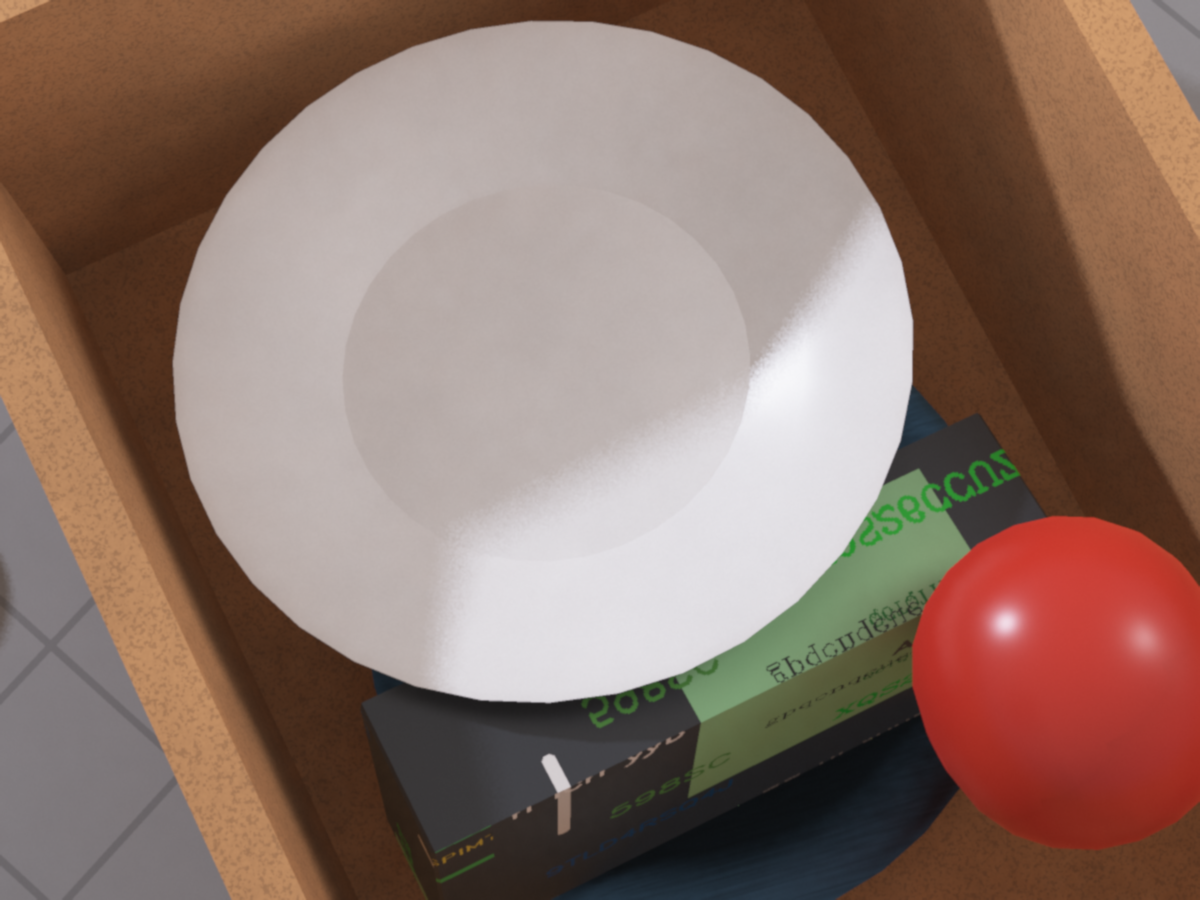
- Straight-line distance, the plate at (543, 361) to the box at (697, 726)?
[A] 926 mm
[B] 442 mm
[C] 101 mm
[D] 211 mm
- [C] 101 mm
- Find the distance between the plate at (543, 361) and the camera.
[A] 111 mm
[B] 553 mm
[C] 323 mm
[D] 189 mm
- [B] 553 mm
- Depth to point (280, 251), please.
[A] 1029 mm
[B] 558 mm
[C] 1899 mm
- [B] 558 mm
